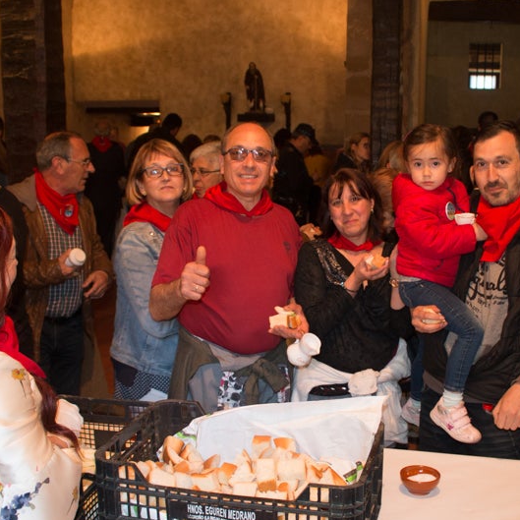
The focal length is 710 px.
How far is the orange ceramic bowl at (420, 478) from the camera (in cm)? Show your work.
Edge pixels: (400, 478), (440, 478)
True size ≈ 10.9 cm
Size in the image = 440 - 400 = 40 px
Depth = focal length · true size / size in the image = 710 · 10.9 / 40 = 193.5 cm
